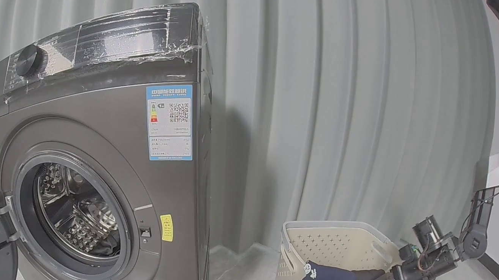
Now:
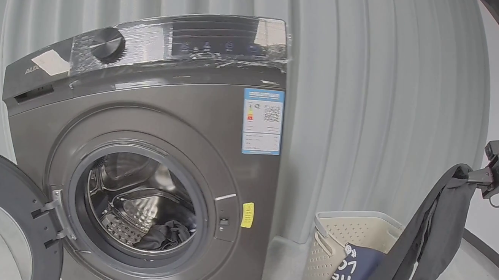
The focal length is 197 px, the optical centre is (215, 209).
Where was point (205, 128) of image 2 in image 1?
[112, 135]
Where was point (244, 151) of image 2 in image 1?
[152, 157]
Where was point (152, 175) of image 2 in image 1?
hidden
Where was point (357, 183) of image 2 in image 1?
[343, 189]
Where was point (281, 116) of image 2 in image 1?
[190, 115]
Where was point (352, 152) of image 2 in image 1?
[335, 155]
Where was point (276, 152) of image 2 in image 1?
[188, 157]
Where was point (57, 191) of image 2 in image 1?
[8, 197]
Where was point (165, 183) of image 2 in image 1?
hidden
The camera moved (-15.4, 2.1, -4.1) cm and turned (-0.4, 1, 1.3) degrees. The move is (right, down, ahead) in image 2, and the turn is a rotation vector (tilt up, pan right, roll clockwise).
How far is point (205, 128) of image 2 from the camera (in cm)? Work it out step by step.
In image 1: (112, 135)
Lens distortion: too large to triangulate
Estimated depth ≈ 31.6 cm
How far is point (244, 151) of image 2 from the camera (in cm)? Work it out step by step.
In image 1: (152, 157)
Lens distortion: small
Without the rotation = (152, 157) rotated by (0.4, -1, -1.3) degrees = (147, 157)
Disparity in x = 147 − 244 = -97 px
Pixels from centre = 147 − 215 = -68 px
Depth = (focal length × move right − pixels from centre × move ahead) ÷ disparity = (197 × (-15.4) − (-68) × (-4.1)) ÷ (-97) = (-3033.8 − 278.8) ÷ (-97) = -3312.6 ÷ (-97) = 34.2 cm
